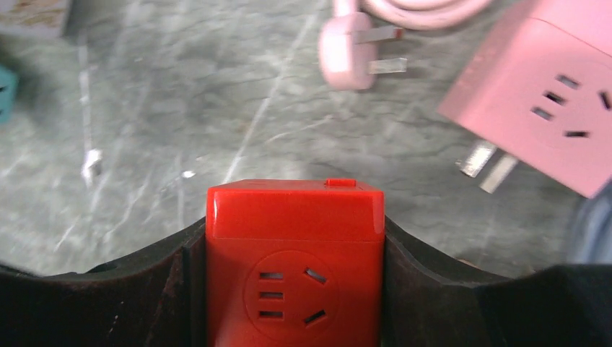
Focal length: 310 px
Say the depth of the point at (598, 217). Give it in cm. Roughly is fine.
17

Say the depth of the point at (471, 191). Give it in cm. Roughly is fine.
18

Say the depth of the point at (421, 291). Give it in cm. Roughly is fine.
7

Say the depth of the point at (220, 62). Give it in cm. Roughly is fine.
19

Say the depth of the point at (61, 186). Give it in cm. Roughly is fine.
25

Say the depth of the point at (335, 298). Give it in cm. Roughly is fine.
10

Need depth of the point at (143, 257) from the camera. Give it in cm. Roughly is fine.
8

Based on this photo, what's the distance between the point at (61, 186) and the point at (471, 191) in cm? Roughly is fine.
30

